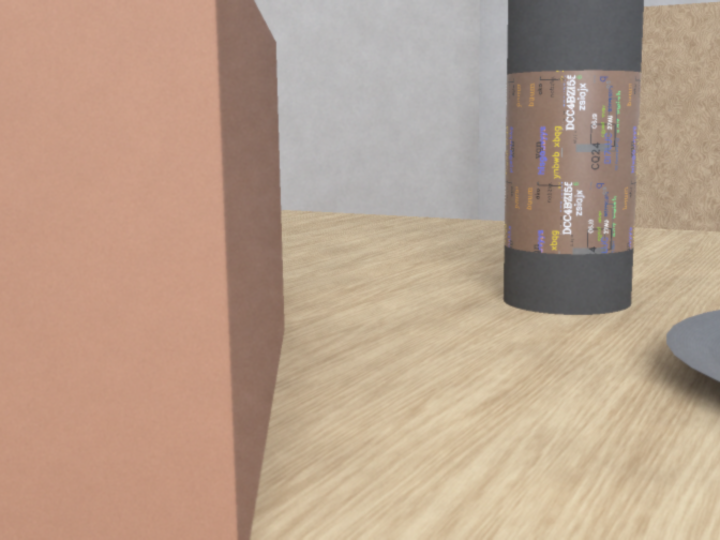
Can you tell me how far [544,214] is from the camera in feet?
1.780

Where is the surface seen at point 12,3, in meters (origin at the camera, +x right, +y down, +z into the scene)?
(-0.079, -0.061, 0.198)

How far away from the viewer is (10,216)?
0.677ft

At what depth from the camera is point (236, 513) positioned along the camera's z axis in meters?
0.222

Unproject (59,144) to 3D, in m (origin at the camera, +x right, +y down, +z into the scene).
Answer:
(-0.071, -0.030, 0.204)

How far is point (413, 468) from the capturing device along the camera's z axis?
12.15 inches

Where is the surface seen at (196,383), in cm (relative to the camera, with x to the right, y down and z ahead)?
(-4.1, 2.8, 21.5)

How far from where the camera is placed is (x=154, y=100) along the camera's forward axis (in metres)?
0.203

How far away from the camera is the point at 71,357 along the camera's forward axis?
21.3 centimetres

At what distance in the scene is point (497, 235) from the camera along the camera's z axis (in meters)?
0.937

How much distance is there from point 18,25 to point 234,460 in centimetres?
11.6

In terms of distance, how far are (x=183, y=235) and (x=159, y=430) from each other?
50 millimetres

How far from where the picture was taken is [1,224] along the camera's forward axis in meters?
0.207

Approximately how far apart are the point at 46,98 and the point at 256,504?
14.8cm

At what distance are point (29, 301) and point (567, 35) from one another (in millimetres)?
402

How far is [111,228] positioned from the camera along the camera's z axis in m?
0.208

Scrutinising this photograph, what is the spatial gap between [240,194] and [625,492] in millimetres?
162

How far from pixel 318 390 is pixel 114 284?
7.97 inches
